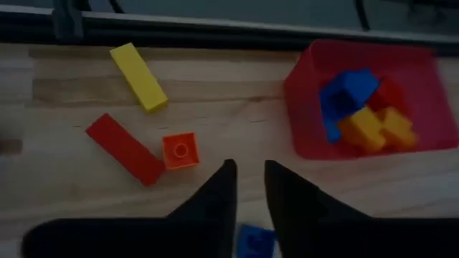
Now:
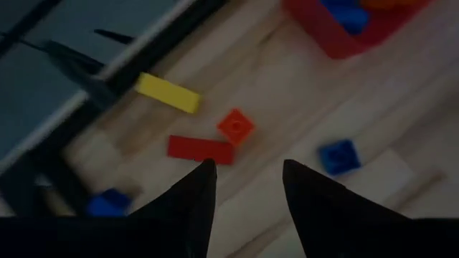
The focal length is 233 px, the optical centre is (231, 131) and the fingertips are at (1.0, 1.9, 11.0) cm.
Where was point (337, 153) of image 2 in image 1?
[255, 239]
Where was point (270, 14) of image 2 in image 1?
[270, 84]
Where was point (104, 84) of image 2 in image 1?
[80, 20]
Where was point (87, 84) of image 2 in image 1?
[64, 7]
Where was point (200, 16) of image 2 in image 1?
[217, 41]
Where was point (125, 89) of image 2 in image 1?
[97, 42]
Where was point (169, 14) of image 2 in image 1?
[198, 21]
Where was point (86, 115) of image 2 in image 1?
[32, 30]
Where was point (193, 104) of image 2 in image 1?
[155, 104]
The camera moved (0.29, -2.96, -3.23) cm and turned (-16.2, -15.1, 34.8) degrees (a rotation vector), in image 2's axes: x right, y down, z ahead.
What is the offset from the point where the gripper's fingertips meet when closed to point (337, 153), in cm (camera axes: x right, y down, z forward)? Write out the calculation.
Same point in image 1: (255, 239)
Lens distortion: small
With the camera's turn undone = (255, 239) rotated by (16.2, 15.1, -34.8) degrees = (353, 125)
Parallax in y = 125 - 153 = -28 px
Pixels from centre = 125 - 131 = -6 px
Depth = (focal length × move down - pixels from centre × move ahead) / parallax = (233 × (-2.96) - (-6) × (-3.23)) / (-28) = (-689.68 - 19.38) / (-28) = -709.06 / (-28) = 25.3 cm
Right of the camera = (x - centre x) × depth / focal length = (337 - 231) × 25.3 / 233 = 11.5 cm
Down from the camera = (y - centre y) × depth / focal length = (153 - 131) × 25.3 / 233 = 2.4 cm
From the fingertips = (right, down, depth) - fingertips = (11.5, 2.4, 25.3) - (1.0, 1.9, 11.0) = (10.5, 0.5, 14.3) cm
Between the fingers? no
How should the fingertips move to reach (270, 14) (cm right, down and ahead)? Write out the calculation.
Same point in image 1: (270, 84)
Lens distortion: small
With the camera's turn undone = (270, 84) rotated by (16.2, 15.1, -34.8) degrees = (279, -31)
Parallax in y = -31 - 14 = -45 px
Pixels from centre = -31 - 131 = -162 px
Depth = (focal length × move down - pixels from centre × move ahead) / parallax = (233 × (-2.96) - (-162) × (-3.23)) / (-45) = (-689.68 - 523.26) / (-45) = -1212.94 / (-45) = 27.0 cm
Right of the camera = (x - centre x) × depth / focal length = (270 - 231) × 27.0 / 233 = 4.5 cm
Down from the camera = (y - centre y) × depth / focal length = (14 - 131) × 27.0 / 233 = -13.6 cm
From the fingertips = (right, down, depth) - fingertips = (4.5, -13.6, 27.0) - (1.0, 1.9, 11.0) = (3.5, -15.5, 16.0) cm
Between the fingers? no
